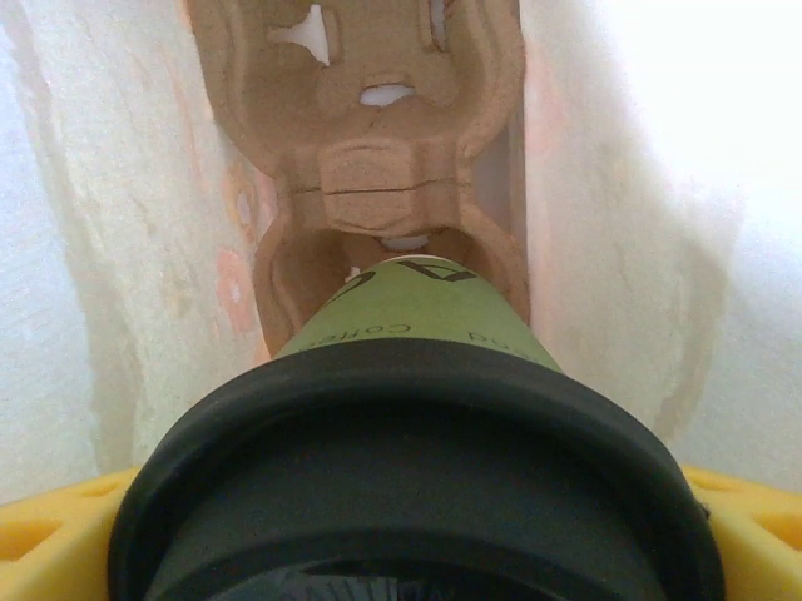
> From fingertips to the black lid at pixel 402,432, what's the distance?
38 mm
